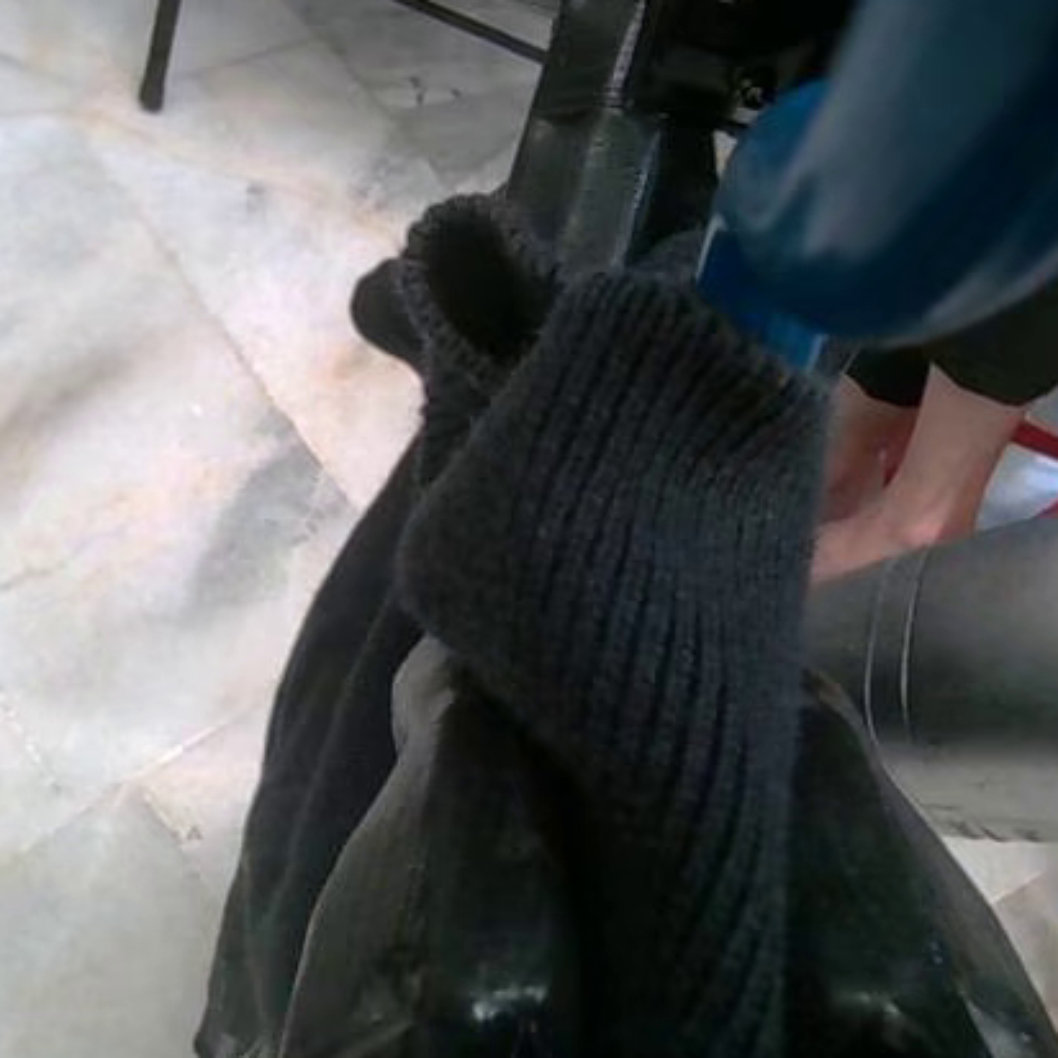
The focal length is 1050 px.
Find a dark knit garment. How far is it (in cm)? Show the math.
Pixel: (609, 545)
Edges: (585, 997), (620, 276)
Apparent size = sqrt((620 - 585)**2 + (997 - 276)**2) = 722 px
Real size ~ 4.4 cm
Depth = focal length * real size / apparent size = 1050 * 4.4 / 722 = 6.4 cm
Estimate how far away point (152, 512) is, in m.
0.88
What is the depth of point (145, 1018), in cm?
71.4
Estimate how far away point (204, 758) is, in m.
0.80
